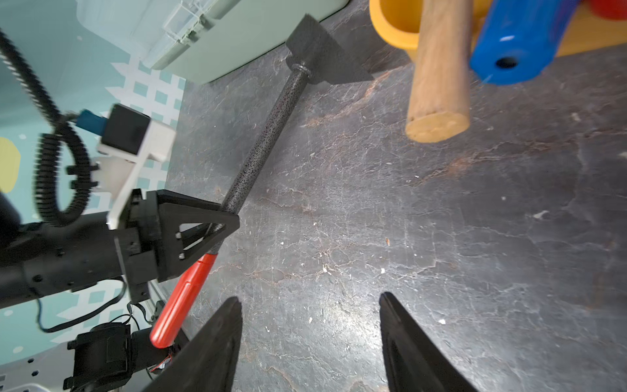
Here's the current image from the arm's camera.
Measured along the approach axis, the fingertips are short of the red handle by 0.104 m.
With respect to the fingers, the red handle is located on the left.
